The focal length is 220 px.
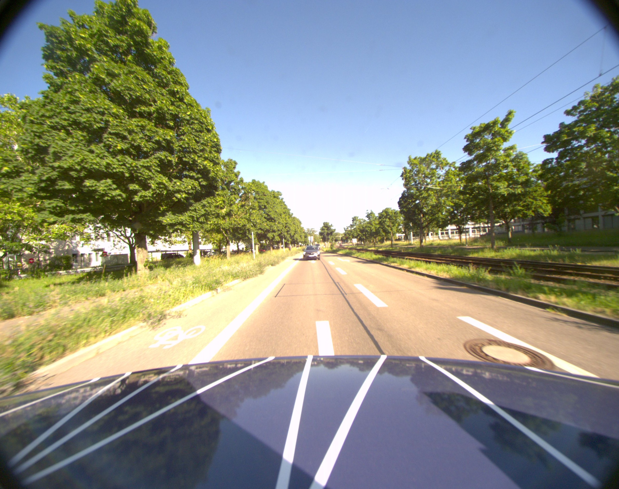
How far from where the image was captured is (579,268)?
33.7 ft

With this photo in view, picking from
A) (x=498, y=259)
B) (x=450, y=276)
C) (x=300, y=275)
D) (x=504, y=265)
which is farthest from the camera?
(x=498, y=259)

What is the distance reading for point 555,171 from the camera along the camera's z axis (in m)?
21.0

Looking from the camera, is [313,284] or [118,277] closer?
[313,284]

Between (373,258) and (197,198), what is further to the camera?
(373,258)

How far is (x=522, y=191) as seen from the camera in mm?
15943

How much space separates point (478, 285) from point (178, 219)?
12164 mm

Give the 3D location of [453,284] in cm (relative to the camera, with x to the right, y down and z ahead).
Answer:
(498, 129, 758)

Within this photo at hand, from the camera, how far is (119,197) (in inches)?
335

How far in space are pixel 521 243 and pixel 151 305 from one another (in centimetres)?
4110

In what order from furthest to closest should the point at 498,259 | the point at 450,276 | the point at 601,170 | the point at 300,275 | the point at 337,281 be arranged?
the point at 601,170, the point at 498,259, the point at 300,275, the point at 337,281, the point at 450,276

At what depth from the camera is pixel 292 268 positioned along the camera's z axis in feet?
51.8

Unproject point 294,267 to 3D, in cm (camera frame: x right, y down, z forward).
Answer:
(-124, 156, 1688)

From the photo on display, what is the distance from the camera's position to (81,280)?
16.1 meters

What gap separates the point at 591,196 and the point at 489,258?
1857cm

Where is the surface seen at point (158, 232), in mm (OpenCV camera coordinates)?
(-8781, -818, 12512)

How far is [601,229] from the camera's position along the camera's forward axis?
31408 millimetres

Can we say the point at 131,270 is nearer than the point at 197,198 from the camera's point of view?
No

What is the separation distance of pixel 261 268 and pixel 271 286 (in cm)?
374

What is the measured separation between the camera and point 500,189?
15908 mm

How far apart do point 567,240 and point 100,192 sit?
149ft

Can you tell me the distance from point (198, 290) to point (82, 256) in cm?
5582

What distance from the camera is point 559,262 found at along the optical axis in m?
11.5
